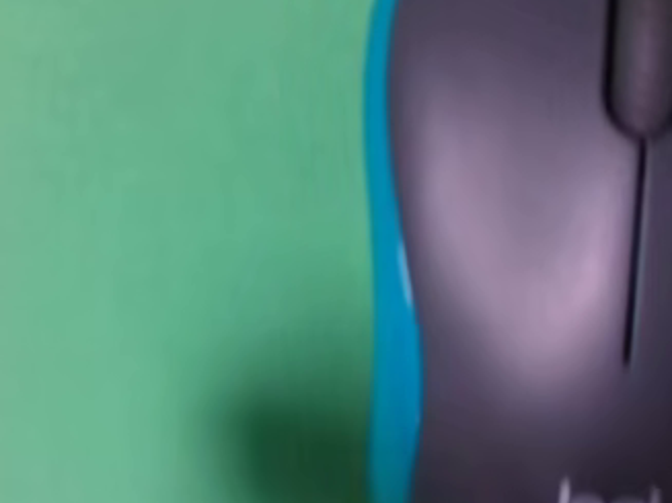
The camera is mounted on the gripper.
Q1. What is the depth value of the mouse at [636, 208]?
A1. 123 mm.

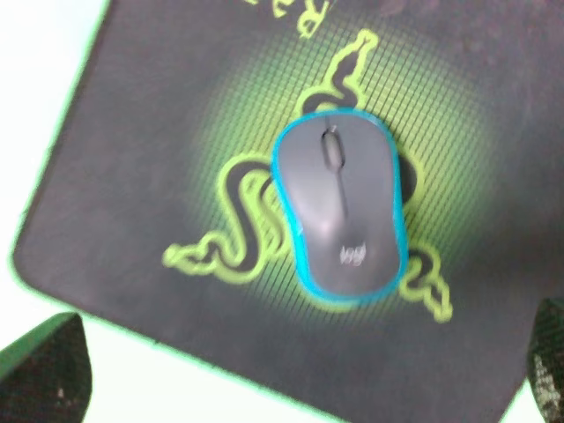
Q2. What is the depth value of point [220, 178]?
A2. 272 mm.

